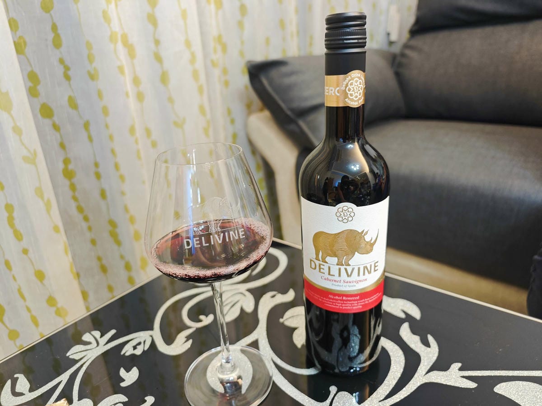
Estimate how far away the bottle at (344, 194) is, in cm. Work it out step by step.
Endpoints: (344, 13), (342, 375)
Actual size ≈ 31.4 cm
Size in the image = √((344 − 342)² + (375 − 13)²) = 362 px
Focal length ≈ 360 px
Distance = focal length × actual size / size in the image = 360 × 31.4 / 362 = 31.2 cm
